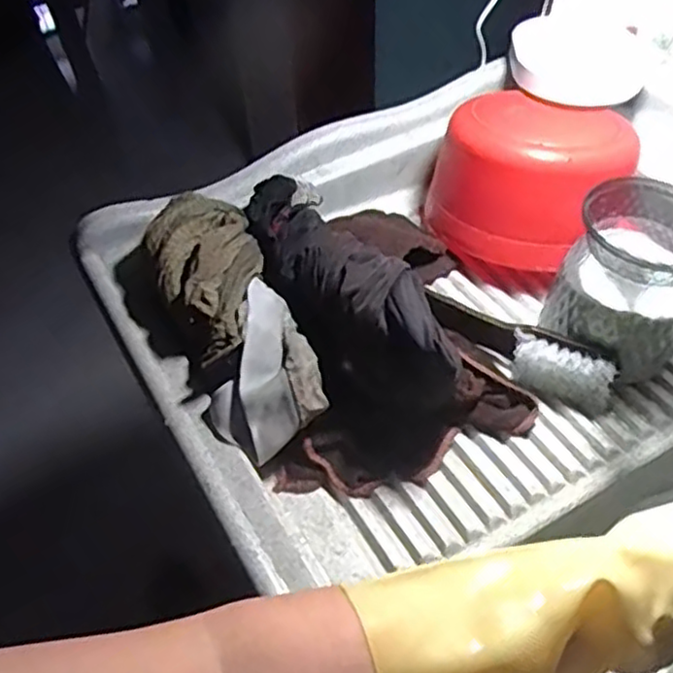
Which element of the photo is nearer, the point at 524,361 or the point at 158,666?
the point at 158,666

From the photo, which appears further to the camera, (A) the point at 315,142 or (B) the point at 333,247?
(A) the point at 315,142

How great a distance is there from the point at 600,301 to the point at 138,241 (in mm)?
374

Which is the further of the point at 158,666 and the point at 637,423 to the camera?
the point at 637,423

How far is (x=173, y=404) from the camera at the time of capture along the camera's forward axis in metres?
0.485

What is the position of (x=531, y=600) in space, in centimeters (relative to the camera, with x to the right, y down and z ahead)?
(9.4, 12.7, 33.7)

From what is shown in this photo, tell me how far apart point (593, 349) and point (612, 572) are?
0.693 feet

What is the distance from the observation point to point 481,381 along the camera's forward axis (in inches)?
20.36

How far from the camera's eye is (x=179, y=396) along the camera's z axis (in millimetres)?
491

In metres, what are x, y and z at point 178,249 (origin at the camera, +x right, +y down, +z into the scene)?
(-0.120, -0.067, 0.535)

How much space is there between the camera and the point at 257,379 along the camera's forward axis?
0.470 metres

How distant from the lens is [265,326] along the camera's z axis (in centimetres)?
48.7

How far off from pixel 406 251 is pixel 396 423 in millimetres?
170

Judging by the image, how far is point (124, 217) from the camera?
22.94 inches

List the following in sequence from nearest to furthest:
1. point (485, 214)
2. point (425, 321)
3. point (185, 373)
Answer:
1. point (425, 321)
2. point (185, 373)
3. point (485, 214)

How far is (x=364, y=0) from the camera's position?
1.475 metres

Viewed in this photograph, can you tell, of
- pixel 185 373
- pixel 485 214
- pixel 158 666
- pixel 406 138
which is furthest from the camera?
pixel 406 138

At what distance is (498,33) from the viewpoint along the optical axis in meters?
0.674

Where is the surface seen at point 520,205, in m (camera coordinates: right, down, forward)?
(0.149, -0.106, 0.566)

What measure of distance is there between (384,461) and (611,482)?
6.44 inches

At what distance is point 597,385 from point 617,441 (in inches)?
1.70

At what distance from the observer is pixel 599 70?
668 mm

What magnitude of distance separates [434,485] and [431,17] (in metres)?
1.291
